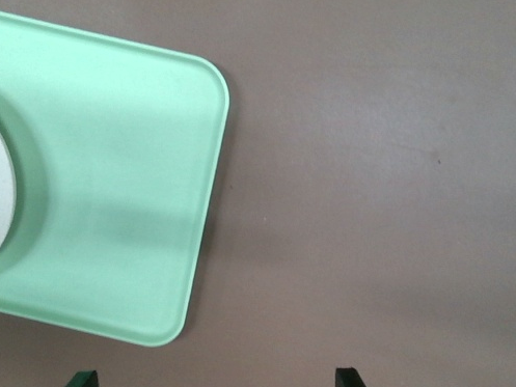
Turning the picture 90 degrees anticlockwise into portrait, which half would hold the tray at (111, 123), the bottom or top?

Bottom

Suppose the image is mirrored across its vertical midline. Is the tray at (111, 123) then left or right of centre?

Right

